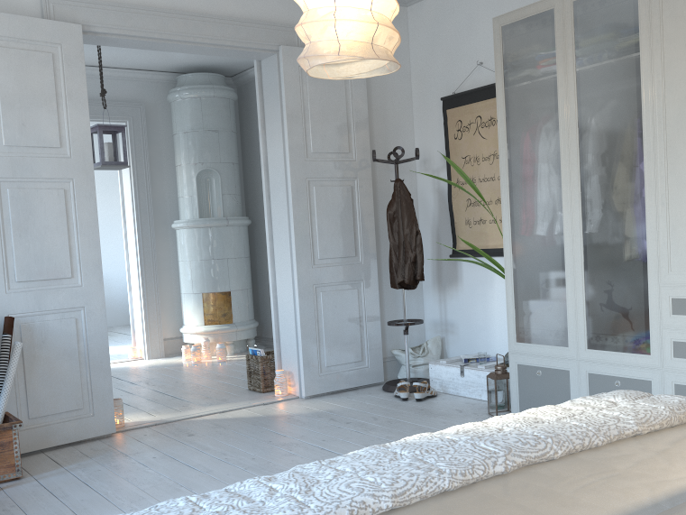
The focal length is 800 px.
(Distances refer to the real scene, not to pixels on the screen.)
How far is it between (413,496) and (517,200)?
5.64 meters

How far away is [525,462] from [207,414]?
3.73m

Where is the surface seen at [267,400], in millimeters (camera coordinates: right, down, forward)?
(-509, 966, 5370)

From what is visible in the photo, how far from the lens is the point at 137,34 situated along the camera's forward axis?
4.84 m

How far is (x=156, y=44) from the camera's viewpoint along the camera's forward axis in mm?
5013

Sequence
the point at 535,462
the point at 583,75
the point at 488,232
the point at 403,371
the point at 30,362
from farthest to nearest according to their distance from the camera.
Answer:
the point at 583,75
the point at 403,371
the point at 488,232
the point at 30,362
the point at 535,462

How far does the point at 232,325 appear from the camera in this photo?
780 cm

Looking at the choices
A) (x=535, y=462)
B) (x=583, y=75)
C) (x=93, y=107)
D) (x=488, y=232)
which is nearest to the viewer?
(x=535, y=462)

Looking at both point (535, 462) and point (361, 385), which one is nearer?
point (535, 462)

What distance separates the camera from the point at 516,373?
13.9ft

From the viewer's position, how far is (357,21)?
95.0 inches

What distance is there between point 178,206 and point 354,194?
3111mm

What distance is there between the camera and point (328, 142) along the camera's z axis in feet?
18.1

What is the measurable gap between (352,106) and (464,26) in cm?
93

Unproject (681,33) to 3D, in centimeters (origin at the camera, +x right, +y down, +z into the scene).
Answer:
(142, -94, 335)

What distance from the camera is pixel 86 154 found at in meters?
4.62

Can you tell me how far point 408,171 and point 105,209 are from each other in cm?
701

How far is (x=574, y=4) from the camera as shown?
679 cm

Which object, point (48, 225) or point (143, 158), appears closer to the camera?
point (48, 225)

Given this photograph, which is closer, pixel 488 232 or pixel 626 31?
pixel 488 232

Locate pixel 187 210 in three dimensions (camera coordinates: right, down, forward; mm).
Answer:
(-1508, -451, 7860)

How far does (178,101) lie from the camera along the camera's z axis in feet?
25.7

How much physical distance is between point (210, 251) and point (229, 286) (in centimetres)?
38
